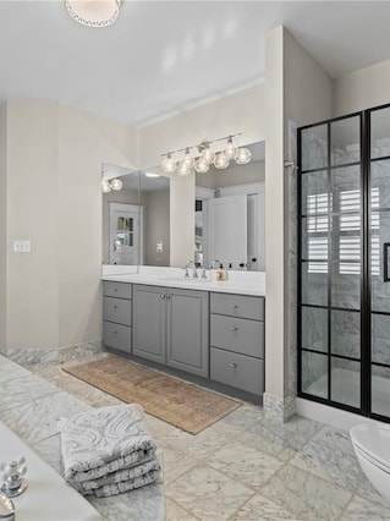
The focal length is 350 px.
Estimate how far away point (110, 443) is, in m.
0.988
